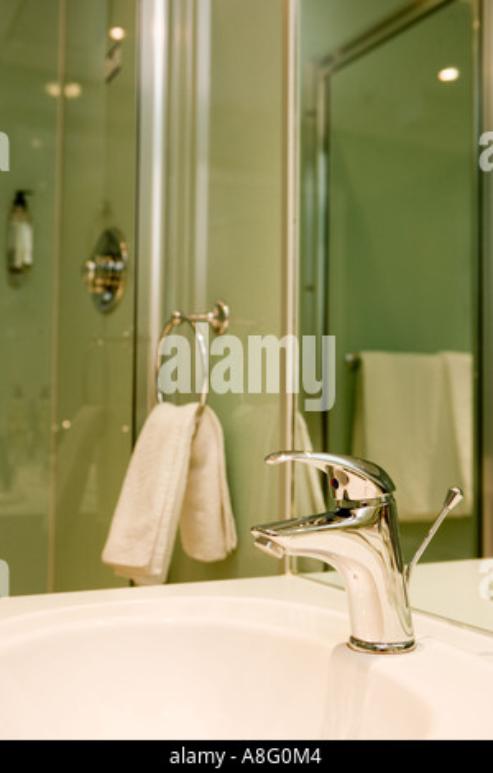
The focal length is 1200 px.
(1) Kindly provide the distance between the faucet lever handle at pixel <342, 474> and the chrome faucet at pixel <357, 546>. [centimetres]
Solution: 5.2
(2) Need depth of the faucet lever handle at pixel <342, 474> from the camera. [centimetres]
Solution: 85.5
